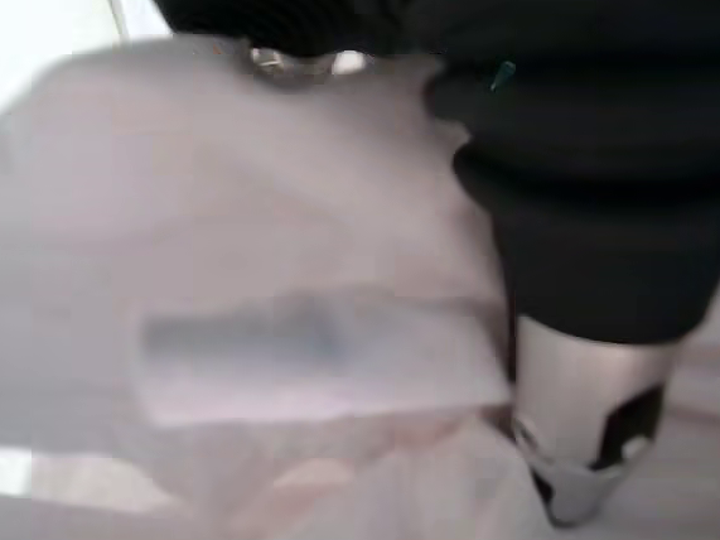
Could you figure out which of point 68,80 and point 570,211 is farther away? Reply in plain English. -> My answer is point 68,80.
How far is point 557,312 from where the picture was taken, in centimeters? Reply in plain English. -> That's 6.3 cm.
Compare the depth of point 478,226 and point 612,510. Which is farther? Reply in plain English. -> That's point 612,510.
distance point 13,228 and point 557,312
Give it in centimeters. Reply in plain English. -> Best guess: 12.3 cm.
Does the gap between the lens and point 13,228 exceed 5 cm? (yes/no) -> Yes
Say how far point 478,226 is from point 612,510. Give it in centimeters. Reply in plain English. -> Around 9.6 cm.
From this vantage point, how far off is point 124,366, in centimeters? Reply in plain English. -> Looks like 10.2 cm.
